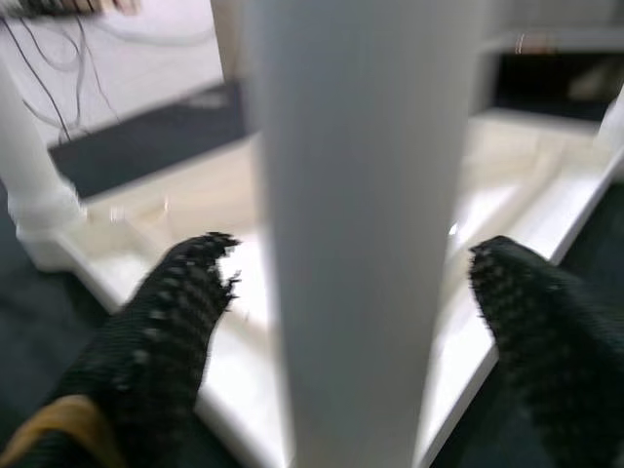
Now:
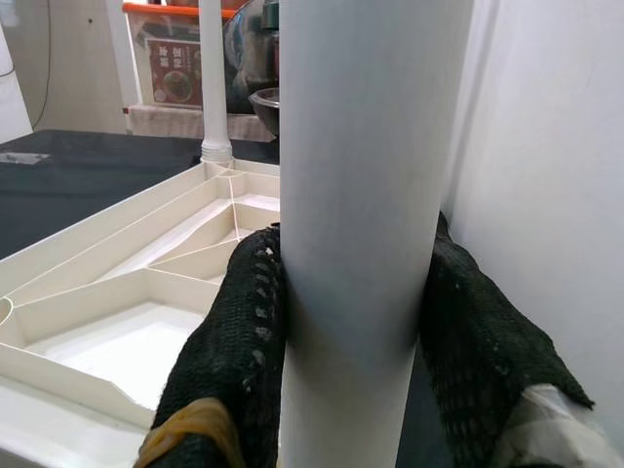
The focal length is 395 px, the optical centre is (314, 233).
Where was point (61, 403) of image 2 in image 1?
hidden
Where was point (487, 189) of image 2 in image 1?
out of view
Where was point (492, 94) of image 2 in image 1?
out of view
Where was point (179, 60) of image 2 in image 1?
hidden
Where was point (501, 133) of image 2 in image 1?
out of view
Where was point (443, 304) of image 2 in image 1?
on the gripper
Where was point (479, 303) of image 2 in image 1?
on the gripper
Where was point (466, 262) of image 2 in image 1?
on the gripper
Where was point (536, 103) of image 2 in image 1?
out of view
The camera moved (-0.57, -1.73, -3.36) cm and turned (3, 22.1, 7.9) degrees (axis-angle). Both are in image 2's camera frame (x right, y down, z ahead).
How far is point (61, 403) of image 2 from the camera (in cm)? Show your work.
Match in image 1: hidden, so can't triangulate
Estimated depth ≈ 23.5 cm
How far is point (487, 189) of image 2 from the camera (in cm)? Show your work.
Match in image 1: out of view, so can't triangulate
Estimated depth ≈ 49.1 cm
